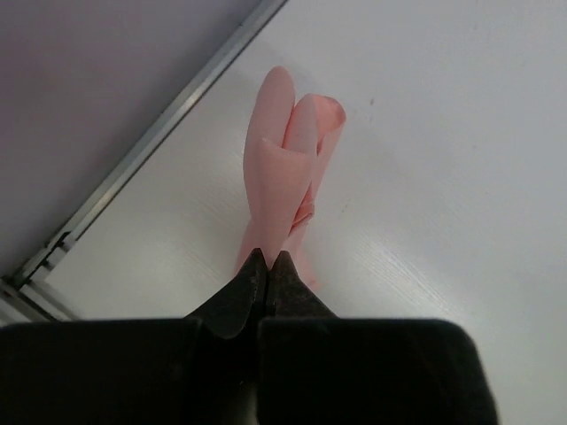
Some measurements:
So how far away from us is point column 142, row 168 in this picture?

About 39.4 centimeters

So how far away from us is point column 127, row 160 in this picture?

About 39.8 centimeters

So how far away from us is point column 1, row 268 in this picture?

About 37.9 centimeters

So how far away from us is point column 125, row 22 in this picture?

About 25.5 centimeters

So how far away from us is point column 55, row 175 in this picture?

About 33.2 centimeters

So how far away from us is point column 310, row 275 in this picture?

About 41.5 centimeters

